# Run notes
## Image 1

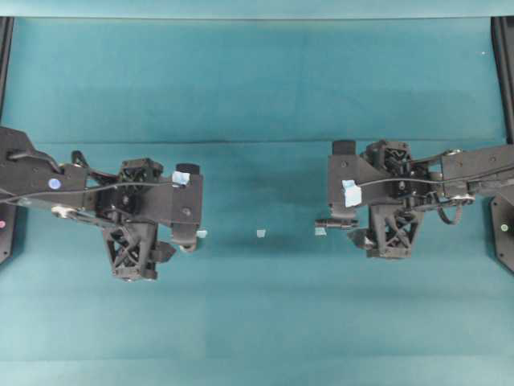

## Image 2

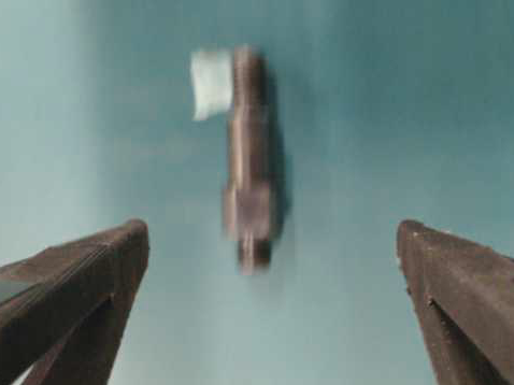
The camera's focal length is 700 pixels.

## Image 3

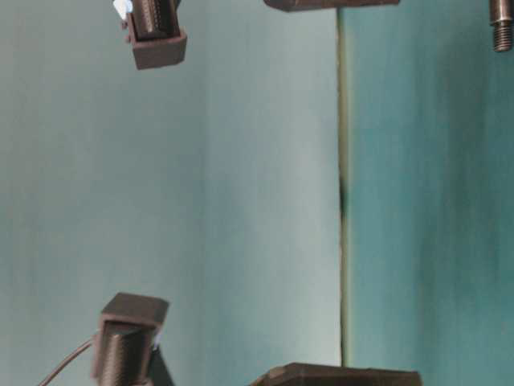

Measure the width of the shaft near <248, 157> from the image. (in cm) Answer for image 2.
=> 1.2
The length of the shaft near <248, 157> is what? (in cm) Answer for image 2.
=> 7.1
